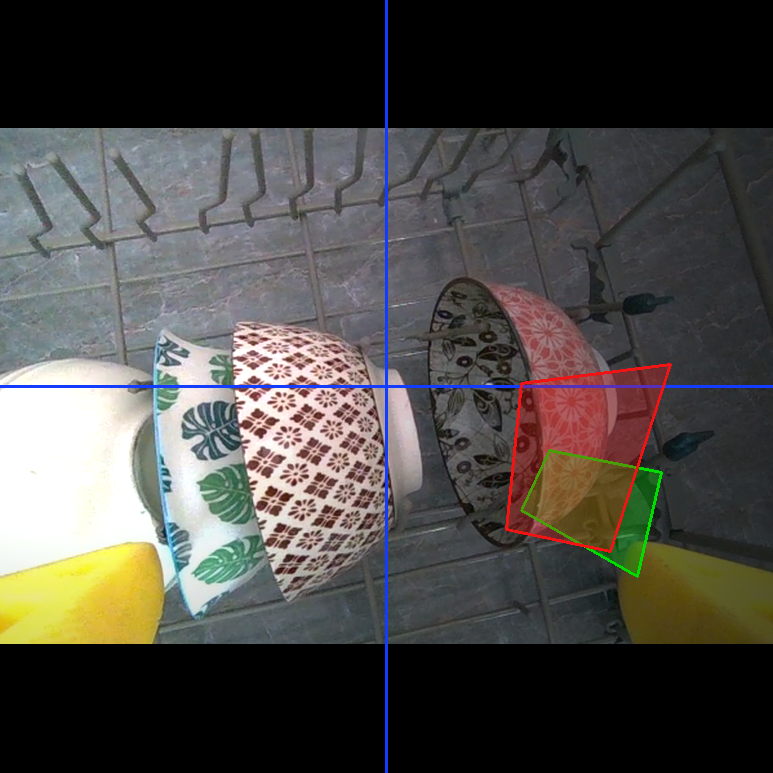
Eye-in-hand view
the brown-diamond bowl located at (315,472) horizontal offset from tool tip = 2.5 centimeters to the left
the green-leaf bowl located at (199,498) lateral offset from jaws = 6.5 centimeters to the left
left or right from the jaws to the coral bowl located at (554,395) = Right
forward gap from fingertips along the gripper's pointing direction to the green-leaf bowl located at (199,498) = 6.7 centimeters
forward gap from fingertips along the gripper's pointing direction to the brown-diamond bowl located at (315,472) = 6.7 centimeters
